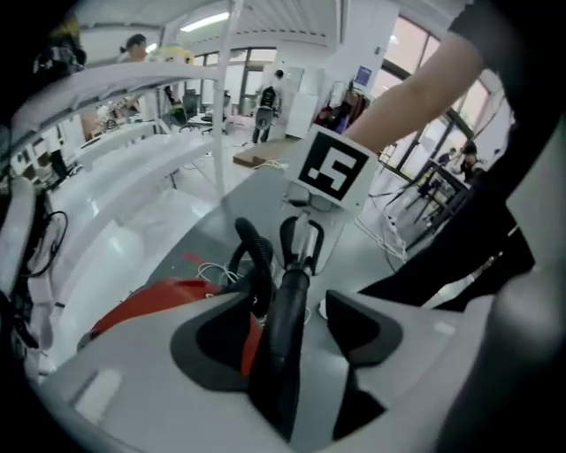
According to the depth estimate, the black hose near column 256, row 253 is twenty-nine centimetres from the camera.
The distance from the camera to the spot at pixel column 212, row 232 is sixty-six centimetres.
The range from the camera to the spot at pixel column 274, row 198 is ninety-six centimetres.
